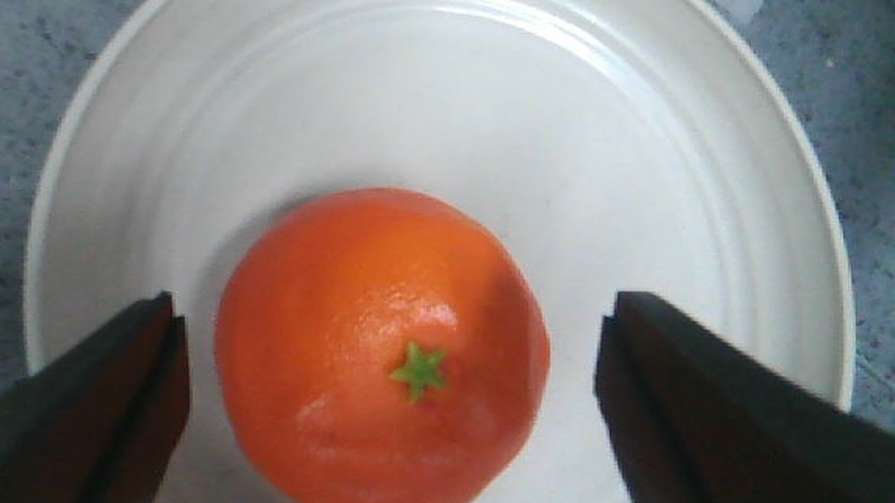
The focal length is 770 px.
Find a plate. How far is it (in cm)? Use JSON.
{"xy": [472, 50], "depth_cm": 21.9}
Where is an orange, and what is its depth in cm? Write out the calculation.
Pixel: (384, 350)
Endpoints: (261, 238), (497, 474)
Size in pixels = sqrt((497 - 261)^2 + (474 - 238)^2) = 334 px
True size: about 6.6 cm
Depth = focal length * true size / size in pixels = 770 * 6.6 / 334 = 15.2 cm
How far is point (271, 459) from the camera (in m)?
0.14
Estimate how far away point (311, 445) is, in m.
0.14
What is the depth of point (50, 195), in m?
0.16
